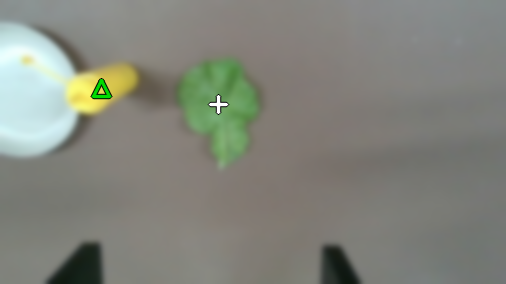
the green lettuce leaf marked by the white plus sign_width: 0.112 meters
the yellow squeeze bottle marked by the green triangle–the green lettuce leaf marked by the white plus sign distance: 0.184 meters
